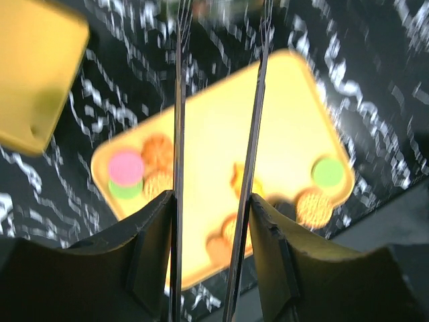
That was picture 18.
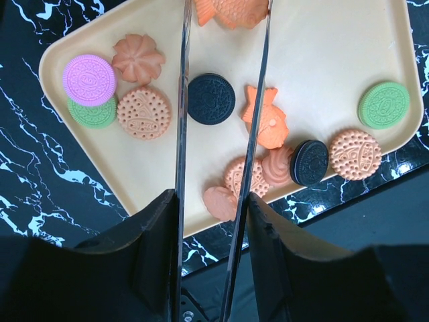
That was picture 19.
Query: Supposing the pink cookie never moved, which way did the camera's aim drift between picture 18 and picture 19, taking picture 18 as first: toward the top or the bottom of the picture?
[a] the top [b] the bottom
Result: [b]
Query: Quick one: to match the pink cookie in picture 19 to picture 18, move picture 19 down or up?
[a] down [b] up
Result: [a]
